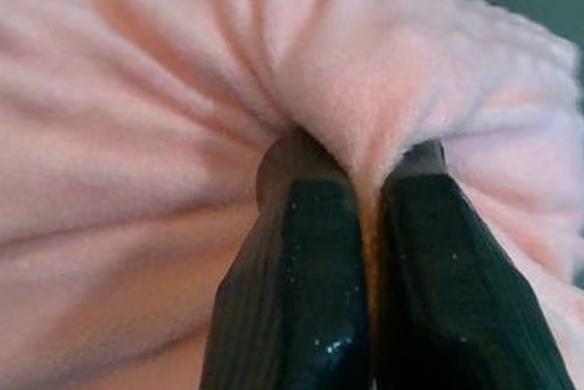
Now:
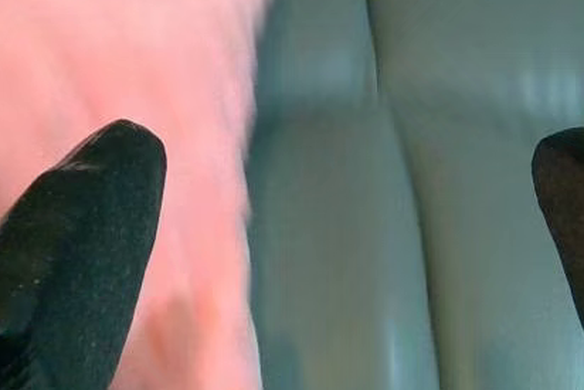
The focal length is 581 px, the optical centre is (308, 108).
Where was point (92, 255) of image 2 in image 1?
on the gripper
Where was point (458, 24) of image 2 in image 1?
hidden
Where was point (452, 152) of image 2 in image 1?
hidden
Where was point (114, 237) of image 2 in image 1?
on the gripper
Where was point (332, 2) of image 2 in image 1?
hidden
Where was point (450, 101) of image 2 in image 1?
hidden
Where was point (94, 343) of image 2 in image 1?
on the gripper
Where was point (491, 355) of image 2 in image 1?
out of view
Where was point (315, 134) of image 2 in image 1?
hidden
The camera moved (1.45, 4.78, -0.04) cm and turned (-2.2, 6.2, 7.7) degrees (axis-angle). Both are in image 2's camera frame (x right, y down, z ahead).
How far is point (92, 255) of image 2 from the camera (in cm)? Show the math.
In image 1: it moves with the camera, so can't triangulate
Estimated depth ≈ 7.1 cm
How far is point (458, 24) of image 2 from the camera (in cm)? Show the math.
In image 1: hidden, so can't triangulate
Estimated depth ≈ 40.3 cm
